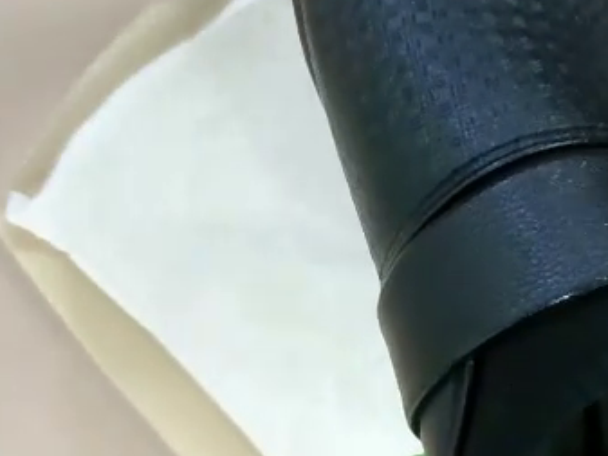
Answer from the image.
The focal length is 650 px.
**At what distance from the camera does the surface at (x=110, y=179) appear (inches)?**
Its depth is about 12.0 in.

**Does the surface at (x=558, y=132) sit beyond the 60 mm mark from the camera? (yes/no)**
yes

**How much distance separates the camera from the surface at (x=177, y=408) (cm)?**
Approximately 40.9 cm.

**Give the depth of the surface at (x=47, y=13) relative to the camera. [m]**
It's about 0.351 m away.

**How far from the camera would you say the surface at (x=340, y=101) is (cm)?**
12.2 cm or so.

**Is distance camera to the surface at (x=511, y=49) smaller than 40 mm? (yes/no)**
no

